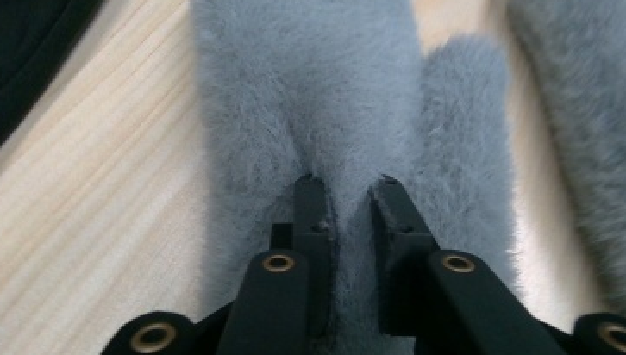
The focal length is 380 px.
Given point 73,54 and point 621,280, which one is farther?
point 73,54

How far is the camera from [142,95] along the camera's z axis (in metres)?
0.14

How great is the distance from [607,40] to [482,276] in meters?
0.11

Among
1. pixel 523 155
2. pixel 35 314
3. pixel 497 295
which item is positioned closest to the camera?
pixel 497 295

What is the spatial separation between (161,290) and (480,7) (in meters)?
0.17

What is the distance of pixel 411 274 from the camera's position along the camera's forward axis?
0.08 m

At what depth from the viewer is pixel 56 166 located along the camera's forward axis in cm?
12.5

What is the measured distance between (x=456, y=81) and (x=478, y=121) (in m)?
0.02

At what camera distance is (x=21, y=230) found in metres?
0.12

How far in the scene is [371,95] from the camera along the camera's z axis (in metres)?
0.12

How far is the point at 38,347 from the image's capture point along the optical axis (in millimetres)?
104

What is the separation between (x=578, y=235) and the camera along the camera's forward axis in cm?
12.5

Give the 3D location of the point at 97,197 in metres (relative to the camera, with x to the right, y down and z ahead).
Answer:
(-0.070, 0.006, 0.122)

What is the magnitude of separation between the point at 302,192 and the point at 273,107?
0.116ft

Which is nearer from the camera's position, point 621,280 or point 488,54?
point 621,280

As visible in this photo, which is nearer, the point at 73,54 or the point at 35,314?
the point at 35,314

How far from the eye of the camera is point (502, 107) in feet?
0.43

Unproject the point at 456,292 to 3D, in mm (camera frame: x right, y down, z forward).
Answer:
(24, 20, 63)

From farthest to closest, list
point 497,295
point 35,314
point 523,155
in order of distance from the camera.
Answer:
point 523,155 > point 35,314 > point 497,295

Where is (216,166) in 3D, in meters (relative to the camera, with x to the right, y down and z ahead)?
(-0.029, -0.003, 0.113)

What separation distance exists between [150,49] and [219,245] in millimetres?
89

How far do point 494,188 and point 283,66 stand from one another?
0.253ft

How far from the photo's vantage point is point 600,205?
0.377ft
